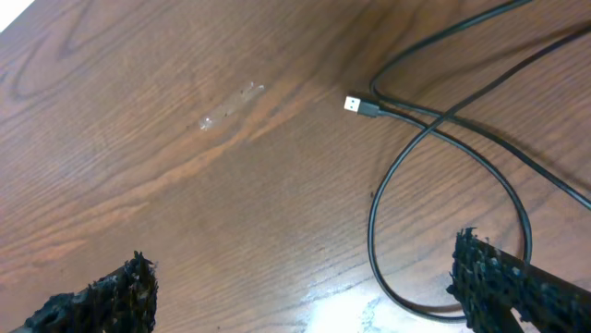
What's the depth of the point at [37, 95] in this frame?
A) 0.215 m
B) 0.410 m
B
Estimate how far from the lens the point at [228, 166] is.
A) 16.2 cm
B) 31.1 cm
B
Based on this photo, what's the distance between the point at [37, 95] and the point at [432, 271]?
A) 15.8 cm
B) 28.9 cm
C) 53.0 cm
C
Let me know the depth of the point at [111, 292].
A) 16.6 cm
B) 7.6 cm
B
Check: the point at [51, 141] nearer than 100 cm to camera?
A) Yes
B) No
A
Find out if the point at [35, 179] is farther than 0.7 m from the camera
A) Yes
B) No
B
